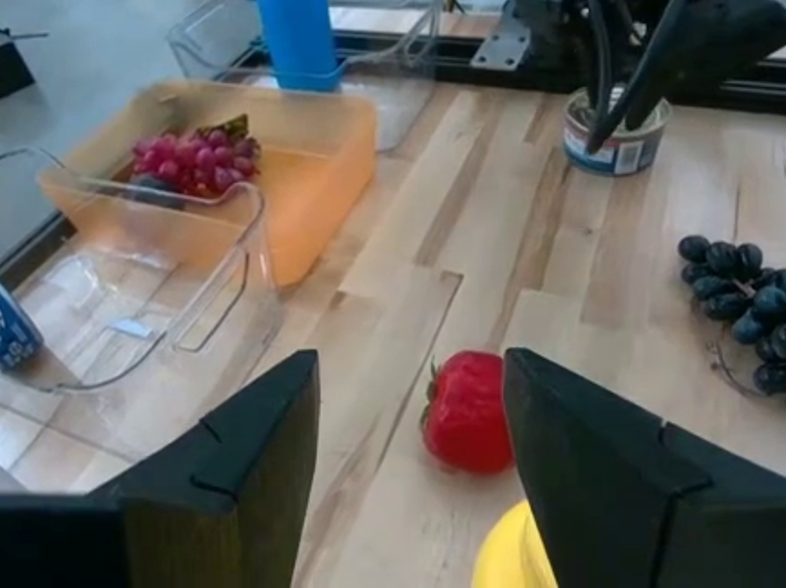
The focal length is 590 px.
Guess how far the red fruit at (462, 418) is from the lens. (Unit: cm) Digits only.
30.6
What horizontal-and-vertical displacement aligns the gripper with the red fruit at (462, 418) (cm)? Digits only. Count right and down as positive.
[4.2, 12.4]
